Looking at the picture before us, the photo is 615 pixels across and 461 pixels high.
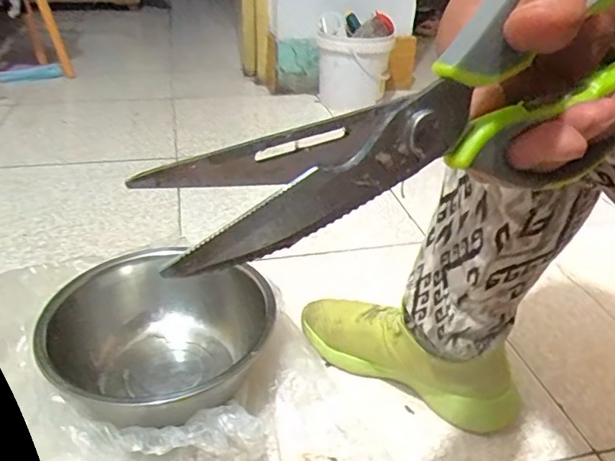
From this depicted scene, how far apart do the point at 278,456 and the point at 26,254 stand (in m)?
0.515

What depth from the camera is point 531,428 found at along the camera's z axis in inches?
22.23

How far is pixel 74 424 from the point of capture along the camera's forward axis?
1.655 ft

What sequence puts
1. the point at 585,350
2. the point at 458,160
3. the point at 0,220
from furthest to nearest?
the point at 0,220, the point at 585,350, the point at 458,160

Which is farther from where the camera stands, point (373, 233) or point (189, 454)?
point (373, 233)

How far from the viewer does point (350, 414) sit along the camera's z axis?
1.841 ft

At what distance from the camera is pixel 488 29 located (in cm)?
16.6

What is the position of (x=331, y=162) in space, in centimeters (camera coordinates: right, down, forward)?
(0.7, -2.1, 16.2)

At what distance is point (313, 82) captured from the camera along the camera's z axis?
4.982 feet

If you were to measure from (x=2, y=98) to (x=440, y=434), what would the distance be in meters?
1.354

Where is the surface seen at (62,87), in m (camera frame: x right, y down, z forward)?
(-0.687, -0.399, 1.466)

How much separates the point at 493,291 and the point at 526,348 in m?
0.248

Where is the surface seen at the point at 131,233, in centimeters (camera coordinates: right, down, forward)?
(-28.8, 0.4, 85.6)

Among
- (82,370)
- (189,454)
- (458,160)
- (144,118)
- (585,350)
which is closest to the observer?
(458,160)

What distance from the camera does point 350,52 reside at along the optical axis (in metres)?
1.330

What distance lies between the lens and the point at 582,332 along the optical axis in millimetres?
698

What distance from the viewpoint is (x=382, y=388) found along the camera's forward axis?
23.50 inches

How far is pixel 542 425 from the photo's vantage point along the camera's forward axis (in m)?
0.569

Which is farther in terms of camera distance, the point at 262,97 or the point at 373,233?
the point at 262,97

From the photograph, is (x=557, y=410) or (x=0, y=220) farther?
(x=0, y=220)

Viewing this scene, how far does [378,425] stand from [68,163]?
0.837m

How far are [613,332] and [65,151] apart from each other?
3.473ft

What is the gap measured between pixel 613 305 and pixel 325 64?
90.8 cm
